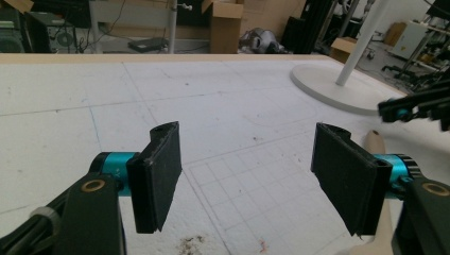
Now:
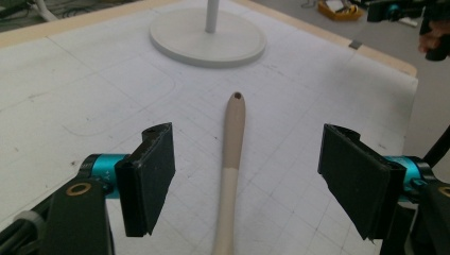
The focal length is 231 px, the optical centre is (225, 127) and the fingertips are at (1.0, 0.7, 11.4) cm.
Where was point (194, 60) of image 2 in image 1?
[330, 100]
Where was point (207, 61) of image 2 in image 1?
[341, 103]
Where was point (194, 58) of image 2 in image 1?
[331, 99]
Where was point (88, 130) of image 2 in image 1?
[260, 122]
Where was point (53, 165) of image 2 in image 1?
[242, 135]
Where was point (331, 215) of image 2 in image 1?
out of view
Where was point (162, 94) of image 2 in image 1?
[308, 116]
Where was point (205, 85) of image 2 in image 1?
[340, 120]
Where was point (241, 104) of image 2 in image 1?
[380, 138]
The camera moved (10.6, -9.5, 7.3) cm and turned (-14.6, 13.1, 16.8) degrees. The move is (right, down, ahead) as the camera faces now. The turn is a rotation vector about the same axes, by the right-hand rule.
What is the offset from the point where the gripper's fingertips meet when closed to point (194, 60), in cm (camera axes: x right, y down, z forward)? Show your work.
Same point in image 1: (330, 100)
Lens distortion: small
Corrected for the turn = (330, 100) rotated by (14.6, -13.1, -16.8) degrees = (257, 19)
Disparity in x = 257 - 194 = 63 px
Pixels from centre = 257 - 225 = 32 px
Depth = (focal length · move right - pixels from centre · move ahead) / disparity = (231 · 10.6 - 32 · 7.3) / 63 = (2448.6 - 233.6) / 63 = 2215 / 63 = 35.2 cm
Right of the camera ≈ -4.6 cm
Down from the camera ≈ -10.3 cm
Offset = (right, down, depth) - fingertips = (-4.6, -10.3, 35.2) - (1.0, 0.7, 11.4) = (-5.6, -11.0, 23.8) cm
If I closed now, would that point be between the fingertips? no
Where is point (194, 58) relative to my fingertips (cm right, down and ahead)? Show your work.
Same point in image 1: (331, 99)
Lens distortion: small
Corrected for the turn = (331, 99) rotated by (14.6, -13.1, -16.8) degrees = (257, 18)
Disparity in x = 257 - 194 = 63 px
Pixels from centre = 257 - 225 = 32 px
Depth = (focal length · move right - pixels from centre · move ahead) / disparity = (231 · 10.6 - 32 · 7.3) / 63 = (2448.6 - 233.6) / 63 = 2215 / 63 = 35.2 cm
Right of the camera = (x - centre x) · depth / focal length = (194 - 225) · 35.2 / 231 = -4.7 cm
Down from the camera = (y - centre y) · depth / focal length = (58 - 127) · 35.2 / 231 = -10.5 cm
Offset = (right, down, depth) - fingertips = (-4.7, -10.5, 35.2) - (1.0, 0.7, 11.4) = (-5.7, -11.2, 23.8) cm
If I closed now, would that point be between the fingertips? no
